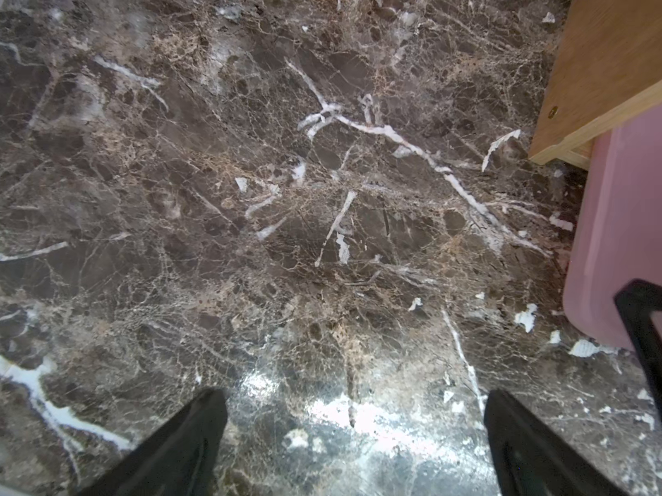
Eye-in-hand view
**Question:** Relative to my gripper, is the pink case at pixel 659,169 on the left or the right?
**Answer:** Hmm, right.

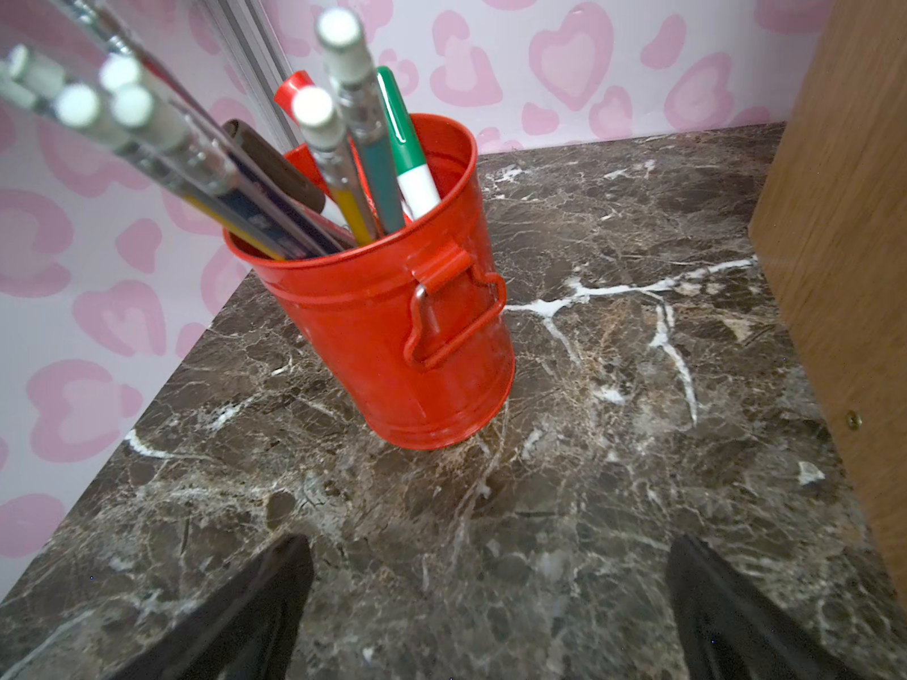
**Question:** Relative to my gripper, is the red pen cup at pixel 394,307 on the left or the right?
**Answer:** Hmm, left.

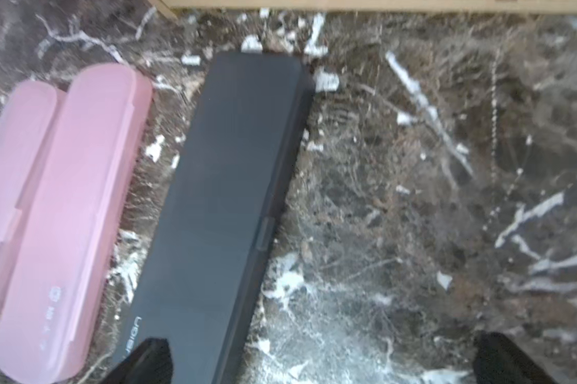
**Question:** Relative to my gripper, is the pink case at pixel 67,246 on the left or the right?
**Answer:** Hmm, left.

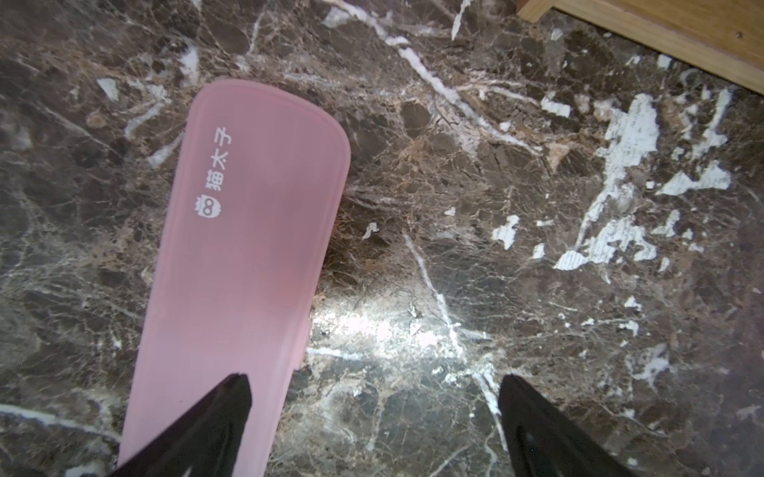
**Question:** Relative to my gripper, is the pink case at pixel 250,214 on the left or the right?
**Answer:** Hmm, left.

